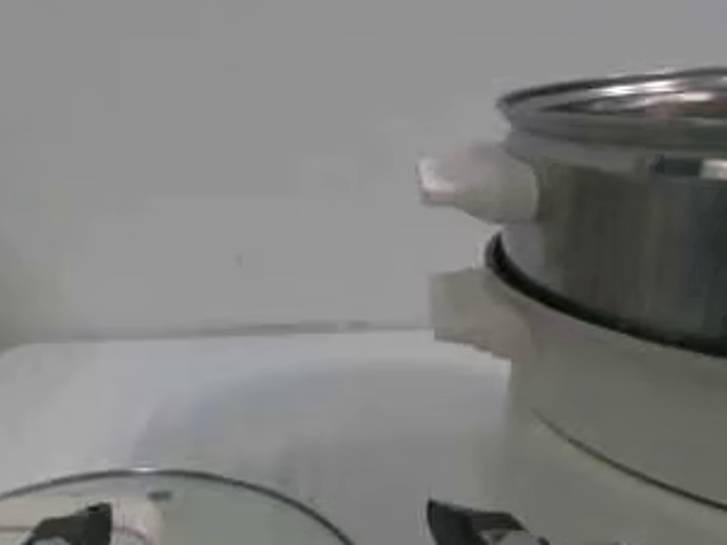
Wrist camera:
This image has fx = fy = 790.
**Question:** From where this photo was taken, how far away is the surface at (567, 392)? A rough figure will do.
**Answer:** That's 34 centimeters.

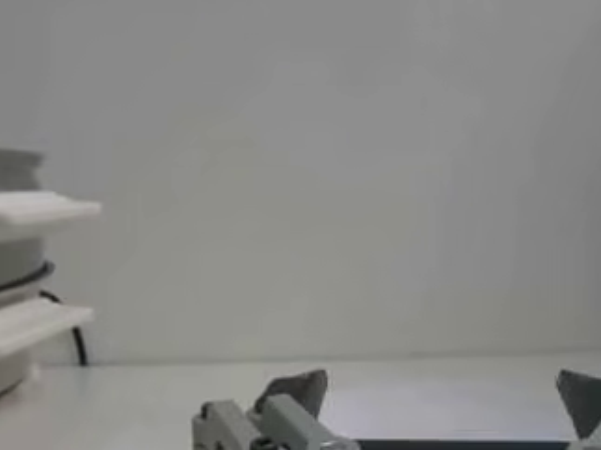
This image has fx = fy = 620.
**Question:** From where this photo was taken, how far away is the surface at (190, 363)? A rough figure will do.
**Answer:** That's 69 centimeters.

